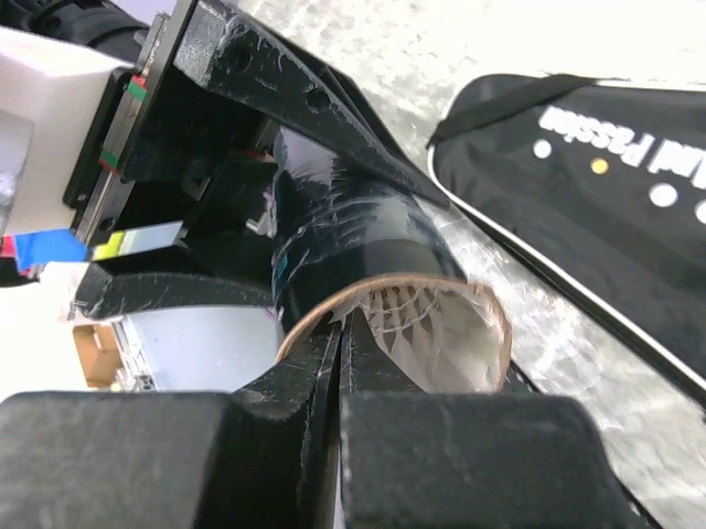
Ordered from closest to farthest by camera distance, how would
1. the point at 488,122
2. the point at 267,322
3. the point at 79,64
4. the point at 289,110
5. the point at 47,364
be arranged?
the point at 79,64
the point at 289,110
the point at 488,122
the point at 267,322
the point at 47,364

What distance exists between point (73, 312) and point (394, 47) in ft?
2.229

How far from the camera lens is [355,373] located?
0.289 feet

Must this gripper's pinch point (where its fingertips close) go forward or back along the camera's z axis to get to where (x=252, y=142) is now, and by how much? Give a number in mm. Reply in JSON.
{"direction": "forward", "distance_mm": 44}

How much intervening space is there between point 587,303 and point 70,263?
2.690ft

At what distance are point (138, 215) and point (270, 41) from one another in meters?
0.088

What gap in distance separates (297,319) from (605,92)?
0.257 metres

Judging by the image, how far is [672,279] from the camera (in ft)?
0.778

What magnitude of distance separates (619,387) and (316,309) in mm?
258

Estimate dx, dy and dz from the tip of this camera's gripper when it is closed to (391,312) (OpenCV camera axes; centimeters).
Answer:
(1.6, 0.0, 0.8)

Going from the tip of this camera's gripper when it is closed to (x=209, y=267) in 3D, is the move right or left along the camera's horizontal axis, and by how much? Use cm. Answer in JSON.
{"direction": "left", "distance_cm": 5.7}

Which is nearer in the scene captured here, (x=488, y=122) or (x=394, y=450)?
(x=394, y=450)

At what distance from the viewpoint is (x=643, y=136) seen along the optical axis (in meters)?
0.252

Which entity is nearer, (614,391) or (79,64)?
(79,64)

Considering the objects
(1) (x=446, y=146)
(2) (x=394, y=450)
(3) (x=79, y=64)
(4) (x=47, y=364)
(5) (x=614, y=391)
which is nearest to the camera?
(2) (x=394, y=450)

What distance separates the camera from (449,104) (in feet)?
1.140

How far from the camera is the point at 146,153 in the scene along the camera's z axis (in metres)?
0.135

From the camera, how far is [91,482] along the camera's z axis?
3.0cm

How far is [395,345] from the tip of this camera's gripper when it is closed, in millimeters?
20

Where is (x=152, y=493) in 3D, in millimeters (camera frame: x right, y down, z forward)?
(-14, 16, 29)

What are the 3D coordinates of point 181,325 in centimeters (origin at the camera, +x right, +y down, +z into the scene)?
(-27.4, 9.6, 65.8)

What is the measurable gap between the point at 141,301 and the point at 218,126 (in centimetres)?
7.0

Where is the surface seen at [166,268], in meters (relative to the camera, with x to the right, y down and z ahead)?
(-0.073, 0.002, 0.160)

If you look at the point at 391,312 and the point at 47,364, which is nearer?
the point at 391,312

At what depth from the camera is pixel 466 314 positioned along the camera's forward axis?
134 millimetres

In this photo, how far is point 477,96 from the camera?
0.329m

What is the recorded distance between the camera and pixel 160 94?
0.124 meters
